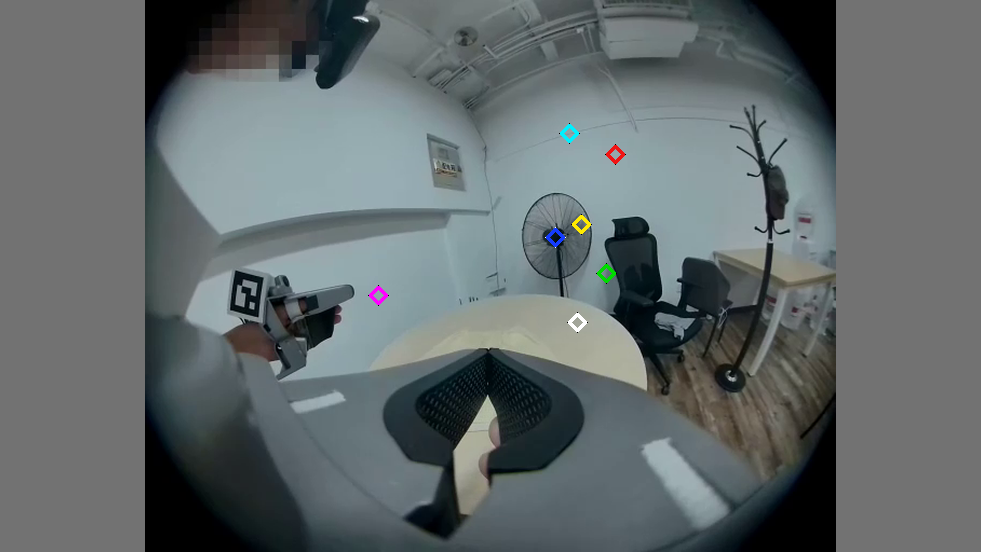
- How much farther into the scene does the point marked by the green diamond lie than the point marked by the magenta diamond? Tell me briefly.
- 0.53 m more distance.
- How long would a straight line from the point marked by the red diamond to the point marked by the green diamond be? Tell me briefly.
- Just about 1.20 m.
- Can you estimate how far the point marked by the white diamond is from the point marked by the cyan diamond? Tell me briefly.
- Roughly 1.83 m in a straight line.
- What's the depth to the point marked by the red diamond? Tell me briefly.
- 1.15 m.
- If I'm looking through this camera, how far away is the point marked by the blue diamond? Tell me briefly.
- 1.36 m or so.
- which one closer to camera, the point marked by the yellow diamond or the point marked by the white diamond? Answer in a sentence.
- The point marked by the white diamond is closest.
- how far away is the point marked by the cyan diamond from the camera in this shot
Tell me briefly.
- 1.29 m from the camera.
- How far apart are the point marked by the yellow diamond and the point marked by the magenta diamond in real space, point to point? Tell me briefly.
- roughly 1.75 m
